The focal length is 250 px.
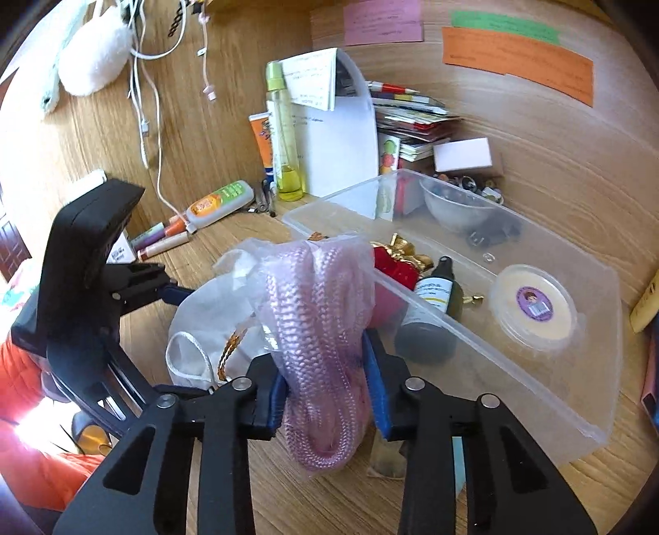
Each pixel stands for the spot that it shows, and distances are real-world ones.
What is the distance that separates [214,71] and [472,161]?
389 mm

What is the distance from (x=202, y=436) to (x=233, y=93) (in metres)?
0.444

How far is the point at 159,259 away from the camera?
30.0 centimetres

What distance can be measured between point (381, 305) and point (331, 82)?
0.207 metres

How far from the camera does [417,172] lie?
0.253m

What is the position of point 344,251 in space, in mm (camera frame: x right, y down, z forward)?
(8, -9, 104)

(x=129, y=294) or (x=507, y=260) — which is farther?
(x=507, y=260)

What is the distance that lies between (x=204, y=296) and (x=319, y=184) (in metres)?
0.262

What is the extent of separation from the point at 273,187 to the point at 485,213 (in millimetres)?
333

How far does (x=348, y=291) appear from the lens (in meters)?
0.103

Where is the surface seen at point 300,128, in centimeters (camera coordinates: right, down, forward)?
(-3.8, -22.0, 34.1)

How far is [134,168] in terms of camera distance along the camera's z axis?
0.273m

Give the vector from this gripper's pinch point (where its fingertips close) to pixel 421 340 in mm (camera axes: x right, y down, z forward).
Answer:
(52, 1, 2)

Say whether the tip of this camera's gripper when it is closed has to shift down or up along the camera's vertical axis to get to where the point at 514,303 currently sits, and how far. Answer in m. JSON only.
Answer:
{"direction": "up", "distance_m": 0.019}

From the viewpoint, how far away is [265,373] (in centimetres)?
8.8

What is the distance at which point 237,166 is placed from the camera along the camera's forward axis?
1.302 feet

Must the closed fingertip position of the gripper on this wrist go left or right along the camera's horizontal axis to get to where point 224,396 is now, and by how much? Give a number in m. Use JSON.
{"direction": "left", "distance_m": 0.033}

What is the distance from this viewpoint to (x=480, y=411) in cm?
6.1

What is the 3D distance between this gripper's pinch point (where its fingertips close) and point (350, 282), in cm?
4.2

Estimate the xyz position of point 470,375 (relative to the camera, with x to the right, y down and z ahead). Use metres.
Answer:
(0.075, 0.053, 0.109)

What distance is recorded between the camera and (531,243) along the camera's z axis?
176mm

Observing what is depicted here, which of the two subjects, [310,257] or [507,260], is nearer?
[310,257]

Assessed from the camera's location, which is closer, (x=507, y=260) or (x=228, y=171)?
(x=507, y=260)

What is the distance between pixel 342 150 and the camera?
0.303 metres

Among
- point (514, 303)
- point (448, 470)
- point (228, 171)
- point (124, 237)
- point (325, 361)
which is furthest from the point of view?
point (228, 171)

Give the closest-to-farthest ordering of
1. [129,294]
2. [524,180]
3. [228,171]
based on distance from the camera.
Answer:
[129,294], [524,180], [228,171]

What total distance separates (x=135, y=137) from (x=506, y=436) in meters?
0.455
